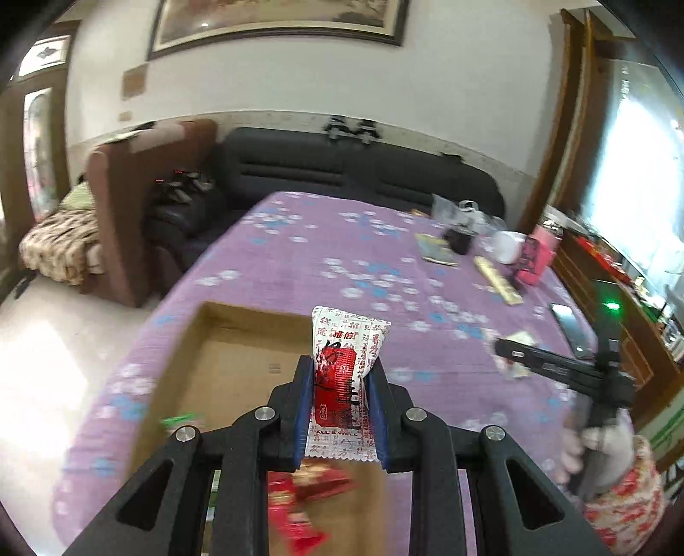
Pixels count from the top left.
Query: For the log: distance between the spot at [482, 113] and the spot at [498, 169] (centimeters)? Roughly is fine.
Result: 42
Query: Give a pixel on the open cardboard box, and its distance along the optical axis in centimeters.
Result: [240, 355], 28 centimetres
